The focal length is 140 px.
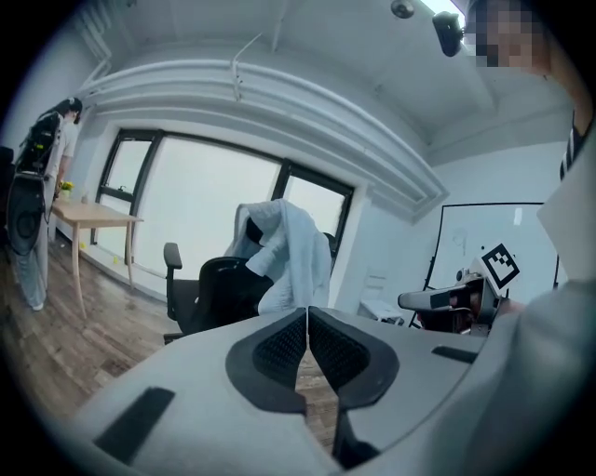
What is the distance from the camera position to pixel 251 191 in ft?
4.692

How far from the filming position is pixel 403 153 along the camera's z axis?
3.285 feet

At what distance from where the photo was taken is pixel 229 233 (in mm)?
1408

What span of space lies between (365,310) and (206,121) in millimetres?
2745

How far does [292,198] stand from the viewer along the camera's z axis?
154.8 cm

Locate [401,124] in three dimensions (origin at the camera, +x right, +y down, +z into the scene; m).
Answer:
(1.424, -1.643, 1.414)

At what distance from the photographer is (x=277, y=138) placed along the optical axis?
114.6cm

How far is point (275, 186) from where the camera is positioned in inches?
55.65

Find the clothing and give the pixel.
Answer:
(293,251)

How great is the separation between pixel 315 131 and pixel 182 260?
6.397 feet

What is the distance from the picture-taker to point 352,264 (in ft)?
4.805

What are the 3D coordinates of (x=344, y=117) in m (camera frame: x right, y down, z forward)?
(0.346, -1.001, 0.920)

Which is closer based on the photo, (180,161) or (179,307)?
(179,307)

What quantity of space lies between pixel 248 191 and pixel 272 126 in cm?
69.7

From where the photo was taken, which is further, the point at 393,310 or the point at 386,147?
the point at 393,310

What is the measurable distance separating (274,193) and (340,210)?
0.833 m

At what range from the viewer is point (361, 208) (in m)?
1.439

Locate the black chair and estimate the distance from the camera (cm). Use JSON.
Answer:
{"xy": [209, 287], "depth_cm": 33.8}

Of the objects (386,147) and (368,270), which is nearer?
(386,147)
